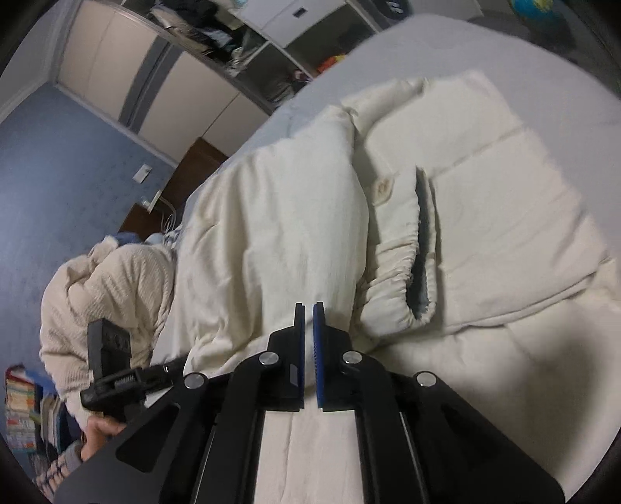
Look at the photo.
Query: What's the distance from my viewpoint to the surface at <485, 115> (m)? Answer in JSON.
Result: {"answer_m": 0.119}
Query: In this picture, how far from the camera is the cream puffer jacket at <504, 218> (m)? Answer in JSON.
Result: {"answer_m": 0.095}
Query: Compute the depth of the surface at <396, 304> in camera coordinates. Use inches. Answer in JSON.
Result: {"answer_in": 4.3}
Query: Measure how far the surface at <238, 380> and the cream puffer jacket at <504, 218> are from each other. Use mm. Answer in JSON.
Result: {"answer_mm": 142}
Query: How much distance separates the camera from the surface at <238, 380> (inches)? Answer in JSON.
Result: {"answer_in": 2.6}
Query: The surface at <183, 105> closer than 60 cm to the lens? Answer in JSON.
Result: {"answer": false}
